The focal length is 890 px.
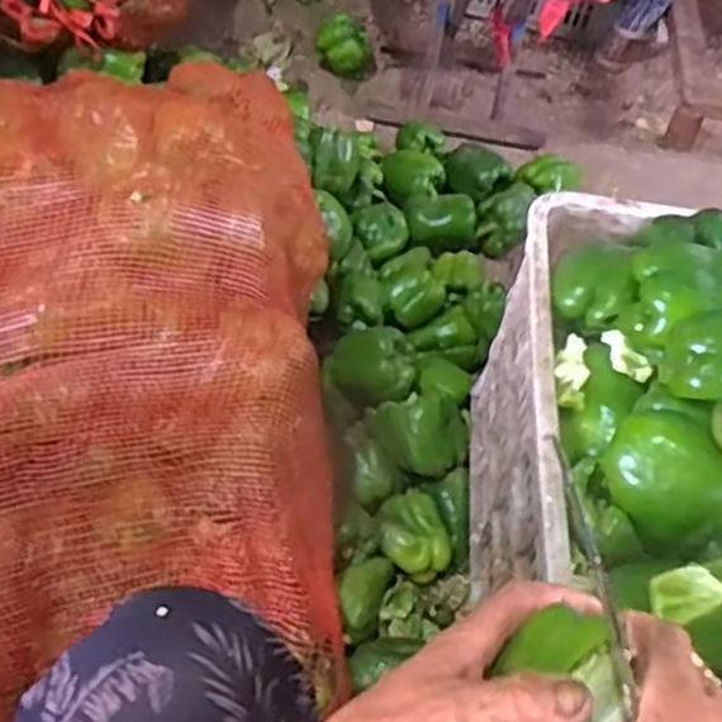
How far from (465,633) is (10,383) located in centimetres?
48.3

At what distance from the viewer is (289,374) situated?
0.742 m

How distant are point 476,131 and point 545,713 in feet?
3.845

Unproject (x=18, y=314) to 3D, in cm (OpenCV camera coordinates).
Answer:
(-27.6, -3.8, 72.3)

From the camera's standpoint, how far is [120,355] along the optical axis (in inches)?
28.85

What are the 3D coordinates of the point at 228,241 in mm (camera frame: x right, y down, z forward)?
(-115, -105, 775)

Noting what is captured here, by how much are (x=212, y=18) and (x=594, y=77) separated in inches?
27.00

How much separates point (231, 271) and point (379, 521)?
1.016 ft

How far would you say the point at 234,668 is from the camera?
40.6 cm

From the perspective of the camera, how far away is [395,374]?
96.0 cm

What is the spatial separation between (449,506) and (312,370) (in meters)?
0.269

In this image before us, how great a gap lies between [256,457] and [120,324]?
0.157 metres

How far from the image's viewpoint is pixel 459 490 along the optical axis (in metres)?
0.949

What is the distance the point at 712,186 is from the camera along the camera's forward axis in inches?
54.53

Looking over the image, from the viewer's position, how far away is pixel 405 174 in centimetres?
126.8

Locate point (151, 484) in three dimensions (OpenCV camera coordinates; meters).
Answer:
(-0.182, 0.106, 0.785)

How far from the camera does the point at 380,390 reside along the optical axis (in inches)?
37.65

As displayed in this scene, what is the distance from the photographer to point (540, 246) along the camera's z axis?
2.324 ft
